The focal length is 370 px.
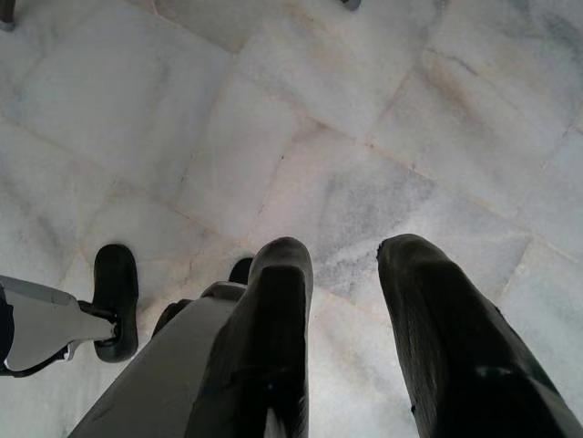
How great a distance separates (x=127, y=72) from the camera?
0.680 m

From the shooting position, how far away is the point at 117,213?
0.671 metres

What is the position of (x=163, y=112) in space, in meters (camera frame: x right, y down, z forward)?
(-0.238, -0.186, 0.675)

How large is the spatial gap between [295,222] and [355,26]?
37.2cm

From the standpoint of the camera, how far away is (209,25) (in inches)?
26.73

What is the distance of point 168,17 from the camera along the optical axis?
2.237 ft

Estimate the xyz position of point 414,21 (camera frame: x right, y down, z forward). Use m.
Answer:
(0.219, -0.351, 0.671)

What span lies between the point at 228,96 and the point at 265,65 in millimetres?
89

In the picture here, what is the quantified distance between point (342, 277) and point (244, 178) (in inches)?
9.78

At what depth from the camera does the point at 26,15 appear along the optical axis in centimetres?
69.1

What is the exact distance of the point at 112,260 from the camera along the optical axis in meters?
0.647

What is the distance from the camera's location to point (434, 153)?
662mm

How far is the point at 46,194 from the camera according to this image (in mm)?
677

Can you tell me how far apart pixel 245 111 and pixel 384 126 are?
0.830ft

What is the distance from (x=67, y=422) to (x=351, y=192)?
65.6 centimetres

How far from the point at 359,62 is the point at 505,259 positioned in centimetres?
43.9

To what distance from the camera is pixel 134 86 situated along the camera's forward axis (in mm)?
679

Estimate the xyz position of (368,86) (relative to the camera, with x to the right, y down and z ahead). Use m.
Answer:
(0.135, -0.231, 0.668)
